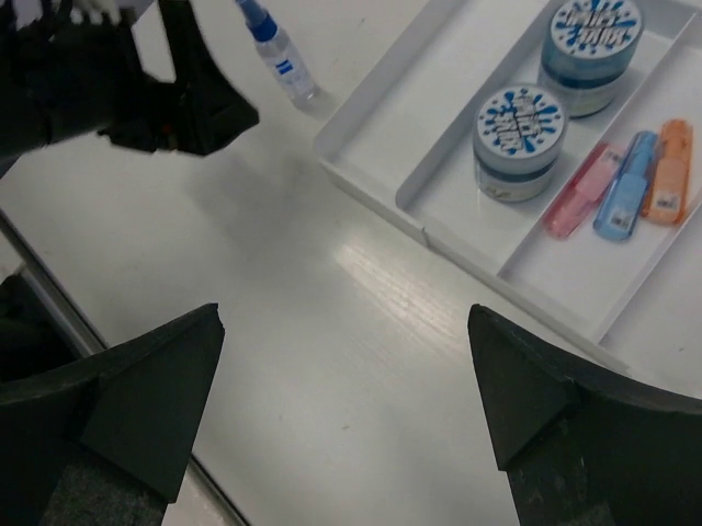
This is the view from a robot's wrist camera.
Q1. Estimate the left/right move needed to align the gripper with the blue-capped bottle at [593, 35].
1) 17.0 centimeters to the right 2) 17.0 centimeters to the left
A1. 1

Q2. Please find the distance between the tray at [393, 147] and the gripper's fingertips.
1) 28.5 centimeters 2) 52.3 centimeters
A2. 1

